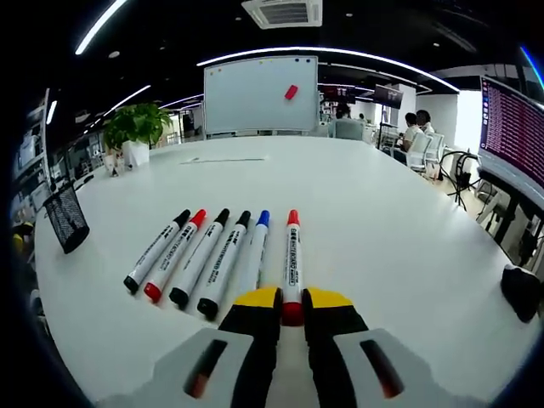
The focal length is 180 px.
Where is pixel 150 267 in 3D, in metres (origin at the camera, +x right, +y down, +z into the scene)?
(-0.131, 0.058, 0.131)

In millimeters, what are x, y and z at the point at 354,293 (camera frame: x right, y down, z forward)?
(54, 67, 120)

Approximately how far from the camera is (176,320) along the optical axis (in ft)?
0.307

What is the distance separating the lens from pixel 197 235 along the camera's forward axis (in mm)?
183

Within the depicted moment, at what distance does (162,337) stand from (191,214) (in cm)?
17.4

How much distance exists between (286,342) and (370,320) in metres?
0.060

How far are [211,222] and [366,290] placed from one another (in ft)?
0.609

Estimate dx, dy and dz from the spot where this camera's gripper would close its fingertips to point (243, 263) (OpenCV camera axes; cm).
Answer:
(-4.8, -0.6, 2.2)

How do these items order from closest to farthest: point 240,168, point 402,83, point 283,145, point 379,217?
point 379,217
point 240,168
point 283,145
point 402,83

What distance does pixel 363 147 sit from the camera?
0.718m

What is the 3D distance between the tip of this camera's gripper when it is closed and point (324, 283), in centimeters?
2.1

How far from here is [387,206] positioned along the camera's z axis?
244mm

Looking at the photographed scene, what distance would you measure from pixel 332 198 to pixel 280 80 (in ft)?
3.893

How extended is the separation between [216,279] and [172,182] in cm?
33.2

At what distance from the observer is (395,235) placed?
0.589 feet

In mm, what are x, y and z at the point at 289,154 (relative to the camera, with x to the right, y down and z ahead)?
(13, -166, 539)

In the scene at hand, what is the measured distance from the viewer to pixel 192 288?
0.116 m

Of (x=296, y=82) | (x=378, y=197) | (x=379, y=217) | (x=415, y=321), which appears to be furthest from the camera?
(x=296, y=82)

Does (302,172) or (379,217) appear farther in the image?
(302,172)

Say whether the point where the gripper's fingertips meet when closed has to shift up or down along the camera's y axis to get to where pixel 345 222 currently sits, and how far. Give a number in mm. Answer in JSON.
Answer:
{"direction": "up", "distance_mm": 38}

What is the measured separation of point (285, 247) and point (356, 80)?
6.578 meters

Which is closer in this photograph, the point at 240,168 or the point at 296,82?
the point at 240,168

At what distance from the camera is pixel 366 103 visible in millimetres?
5015

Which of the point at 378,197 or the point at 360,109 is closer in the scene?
the point at 378,197

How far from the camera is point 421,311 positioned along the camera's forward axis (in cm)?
9.2

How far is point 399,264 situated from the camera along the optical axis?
5.54 inches

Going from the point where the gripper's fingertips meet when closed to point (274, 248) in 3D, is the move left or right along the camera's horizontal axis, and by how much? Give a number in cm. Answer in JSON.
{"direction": "left", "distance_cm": 2.2}
